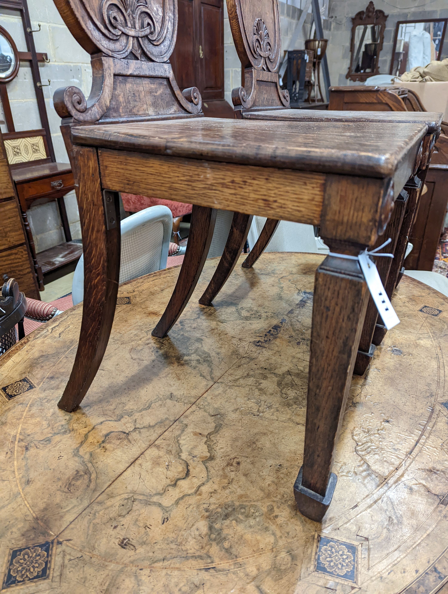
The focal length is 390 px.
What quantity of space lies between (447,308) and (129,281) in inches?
43.0

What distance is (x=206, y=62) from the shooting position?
443 centimetres

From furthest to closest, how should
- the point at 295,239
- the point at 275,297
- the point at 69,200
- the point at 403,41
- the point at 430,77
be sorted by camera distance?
the point at 403,41 → the point at 430,77 → the point at 69,200 → the point at 295,239 → the point at 275,297

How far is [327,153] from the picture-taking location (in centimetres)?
43

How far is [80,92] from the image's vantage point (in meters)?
0.69

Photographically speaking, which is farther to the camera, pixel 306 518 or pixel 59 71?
pixel 59 71

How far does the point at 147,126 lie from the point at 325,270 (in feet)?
1.46

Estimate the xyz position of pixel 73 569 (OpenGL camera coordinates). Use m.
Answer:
(-0.22, -0.40, -0.58)

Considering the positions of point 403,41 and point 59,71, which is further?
point 403,41

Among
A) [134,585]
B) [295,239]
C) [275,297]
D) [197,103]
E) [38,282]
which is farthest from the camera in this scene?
[38,282]

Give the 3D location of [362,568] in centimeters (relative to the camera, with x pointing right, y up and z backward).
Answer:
(20, -40, -58)

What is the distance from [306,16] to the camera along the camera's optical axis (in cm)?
650

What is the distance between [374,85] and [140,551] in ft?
16.2

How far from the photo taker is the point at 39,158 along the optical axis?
318cm

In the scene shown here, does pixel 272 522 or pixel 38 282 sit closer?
pixel 272 522

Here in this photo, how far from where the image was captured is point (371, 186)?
42 centimetres

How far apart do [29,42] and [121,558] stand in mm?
3453

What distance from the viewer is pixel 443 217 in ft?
8.04

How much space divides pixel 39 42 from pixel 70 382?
125 inches

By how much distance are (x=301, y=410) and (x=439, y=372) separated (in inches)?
14.8

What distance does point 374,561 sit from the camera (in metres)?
0.58

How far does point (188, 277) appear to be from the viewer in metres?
1.07

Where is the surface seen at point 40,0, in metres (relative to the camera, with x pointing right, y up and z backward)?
(-1.34, 2.16, -2.87)
